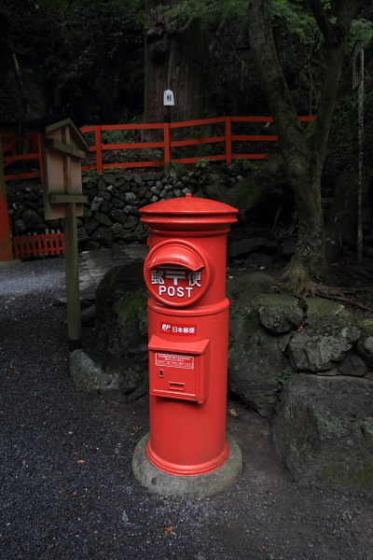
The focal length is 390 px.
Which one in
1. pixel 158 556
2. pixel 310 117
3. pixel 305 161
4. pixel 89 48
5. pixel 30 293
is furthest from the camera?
pixel 89 48

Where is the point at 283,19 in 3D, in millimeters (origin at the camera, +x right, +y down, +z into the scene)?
(2353, -6293, 9391)

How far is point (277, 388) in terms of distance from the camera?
3436mm

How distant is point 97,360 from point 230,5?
6.62 m

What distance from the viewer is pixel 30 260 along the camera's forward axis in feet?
32.3

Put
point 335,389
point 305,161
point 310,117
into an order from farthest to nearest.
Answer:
point 310,117 > point 305,161 > point 335,389

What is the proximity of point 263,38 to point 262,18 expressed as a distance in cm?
20

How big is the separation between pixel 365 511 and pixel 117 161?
10233 mm

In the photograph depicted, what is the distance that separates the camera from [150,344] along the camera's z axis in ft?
8.13

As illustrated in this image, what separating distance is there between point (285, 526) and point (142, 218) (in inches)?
82.9

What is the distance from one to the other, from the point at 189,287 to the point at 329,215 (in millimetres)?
3889

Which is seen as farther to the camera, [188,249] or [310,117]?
[310,117]

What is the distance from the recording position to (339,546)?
224cm

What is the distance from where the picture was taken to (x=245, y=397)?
3506mm

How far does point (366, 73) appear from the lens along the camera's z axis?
5.07 meters

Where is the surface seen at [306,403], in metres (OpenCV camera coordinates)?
(0.91, 0.93, 2.94)

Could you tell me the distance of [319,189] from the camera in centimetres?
436

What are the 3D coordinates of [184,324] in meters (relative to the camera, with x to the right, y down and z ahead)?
(-0.01, 0.28, 2.44)

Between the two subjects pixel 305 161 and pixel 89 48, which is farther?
pixel 89 48

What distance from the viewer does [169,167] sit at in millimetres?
10109

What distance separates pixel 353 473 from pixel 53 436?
2.26 m

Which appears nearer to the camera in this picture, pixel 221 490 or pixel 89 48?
pixel 221 490

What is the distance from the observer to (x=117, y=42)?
1391cm
